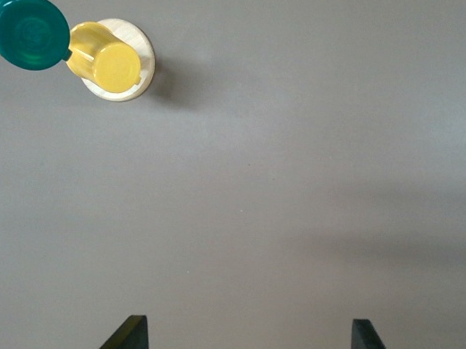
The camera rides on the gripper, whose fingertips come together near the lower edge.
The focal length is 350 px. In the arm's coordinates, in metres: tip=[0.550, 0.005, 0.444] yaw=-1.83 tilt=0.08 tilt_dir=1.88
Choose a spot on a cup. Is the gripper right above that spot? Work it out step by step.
Cup: at (105, 60)
Spot straight below the gripper: (284, 208)
Error right in the image: about -0.214 m
Error up in the image: about 0.211 m
Image right, in the arm's axes = (cos(yaw), sin(yaw)) = (cos(-1.83), sin(-1.83)) = (-0.256, -0.967)
Image up, in the arm's axes = (-sin(yaw), cos(yaw)) = (0.967, -0.256)
Move = error right * image right + error up * image up = -0.214 * (-0.256, -0.967) + 0.211 * (0.967, -0.256) = (0.259, 0.153) m
Target = tip + move = (0.550, 0.005) + (0.259, 0.153) = (0.809, 0.158) m
Length of the move = sqrt(0.259^2 + 0.153^2) = 0.301 m
Lined up (within 0.02 m)? 0.301 >= 0.02, so no
